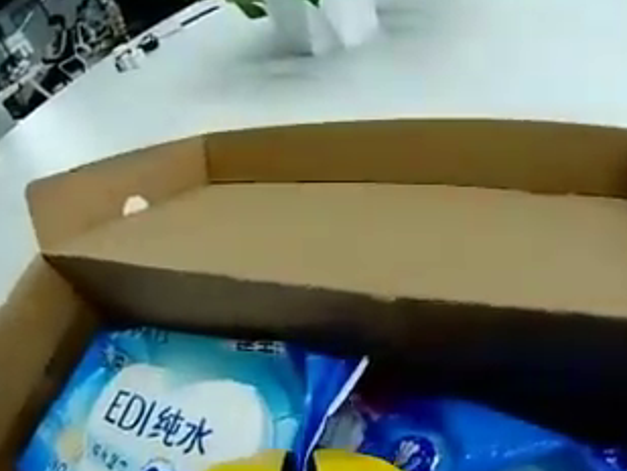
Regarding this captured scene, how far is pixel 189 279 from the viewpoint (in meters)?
0.147

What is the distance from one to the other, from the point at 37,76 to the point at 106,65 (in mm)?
4419

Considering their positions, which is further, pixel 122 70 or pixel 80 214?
pixel 122 70

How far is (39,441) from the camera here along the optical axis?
0.167 metres

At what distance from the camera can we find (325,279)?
0.122 m

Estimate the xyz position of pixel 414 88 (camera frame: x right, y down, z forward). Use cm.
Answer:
(9.4, -13.6, 37.1)

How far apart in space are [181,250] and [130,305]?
0.045 metres

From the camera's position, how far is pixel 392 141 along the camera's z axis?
246 mm

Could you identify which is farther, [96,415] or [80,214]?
[80,214]

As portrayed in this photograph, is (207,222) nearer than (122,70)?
Yes

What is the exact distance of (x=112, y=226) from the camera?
22.4cm

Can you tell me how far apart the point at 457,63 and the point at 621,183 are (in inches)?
9.63

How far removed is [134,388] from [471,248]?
0.153 metres

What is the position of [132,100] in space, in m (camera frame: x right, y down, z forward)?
(-0.314, -0.242, 0.680)

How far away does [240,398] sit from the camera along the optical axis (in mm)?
141

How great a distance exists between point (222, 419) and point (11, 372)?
0.411ft

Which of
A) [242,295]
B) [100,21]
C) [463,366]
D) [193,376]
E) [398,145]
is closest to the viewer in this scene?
[463,366]

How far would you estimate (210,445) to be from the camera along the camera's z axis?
5.17 inches

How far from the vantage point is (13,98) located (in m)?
4.011

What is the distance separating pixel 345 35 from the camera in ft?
1.621

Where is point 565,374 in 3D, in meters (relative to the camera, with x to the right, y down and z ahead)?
(0.068, 0.036, 0.097)

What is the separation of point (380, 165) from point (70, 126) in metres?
0.752

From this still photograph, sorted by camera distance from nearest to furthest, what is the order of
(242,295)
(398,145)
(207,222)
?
(242,295), (207,222), (398,145)
